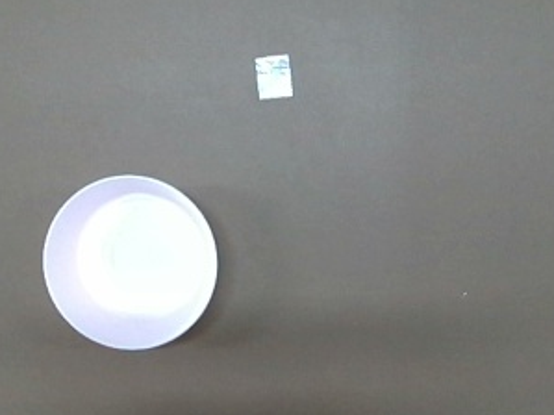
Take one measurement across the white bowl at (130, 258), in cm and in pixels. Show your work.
True size ~ 12.1 cm
Opposite edges: (129, 176), (129, 349)
Apparent size = 349 - 176 = 173 px
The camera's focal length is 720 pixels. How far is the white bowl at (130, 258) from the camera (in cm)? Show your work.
Distance = focal length * true size / apparent size = 720 * 12.1 / 173 = 50.4 cm
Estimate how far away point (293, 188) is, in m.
0.523
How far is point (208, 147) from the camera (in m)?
0.524
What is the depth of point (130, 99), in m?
0.524
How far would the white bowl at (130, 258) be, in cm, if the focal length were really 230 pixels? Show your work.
Distance = focal length * true size / apparent size = 230 * 12.1 / 173 = 16.1 cm
